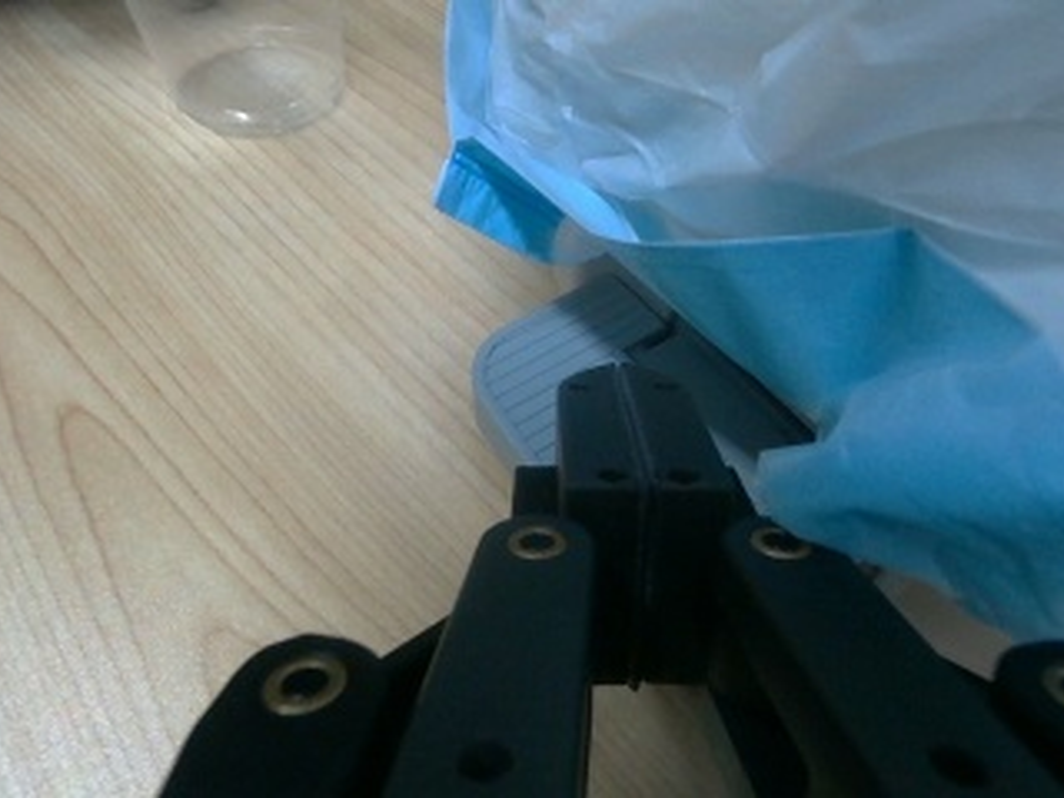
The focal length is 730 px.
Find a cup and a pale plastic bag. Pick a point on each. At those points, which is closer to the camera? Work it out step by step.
Cup: pixel (247, 54), depth: about 18.9 cm
Pale plastic bag: pixel (919, 187), depth: about 6.8 cm
Compare the depths: 6.8 < 18.9
Closer: pale plastic bag
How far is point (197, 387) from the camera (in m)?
0.15
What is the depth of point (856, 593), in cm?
6.4
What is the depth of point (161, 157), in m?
0.19
